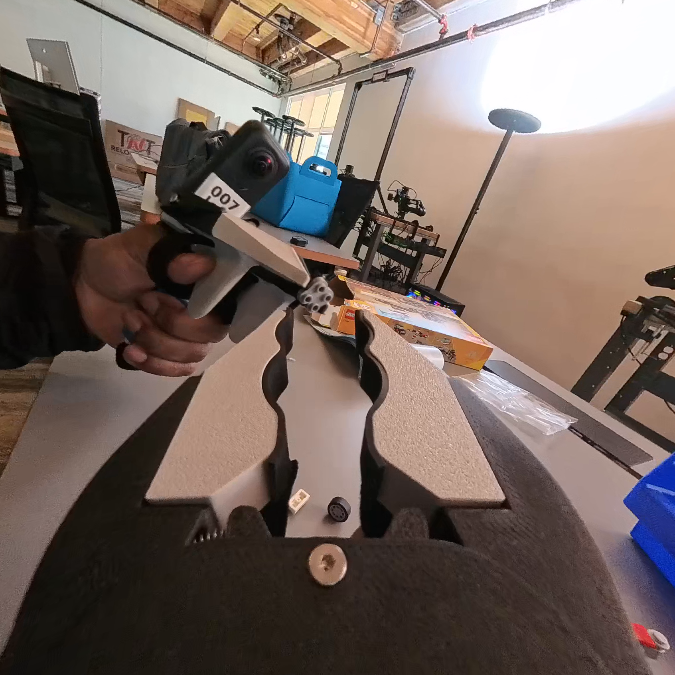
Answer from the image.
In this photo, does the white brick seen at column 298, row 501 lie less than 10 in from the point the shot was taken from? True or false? True.
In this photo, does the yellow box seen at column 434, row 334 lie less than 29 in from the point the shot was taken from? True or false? True.
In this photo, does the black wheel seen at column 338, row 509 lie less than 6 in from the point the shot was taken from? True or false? False.
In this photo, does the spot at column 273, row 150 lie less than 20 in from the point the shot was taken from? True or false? True.
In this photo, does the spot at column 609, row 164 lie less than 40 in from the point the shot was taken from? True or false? False.
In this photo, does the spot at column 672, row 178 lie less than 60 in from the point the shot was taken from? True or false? False.
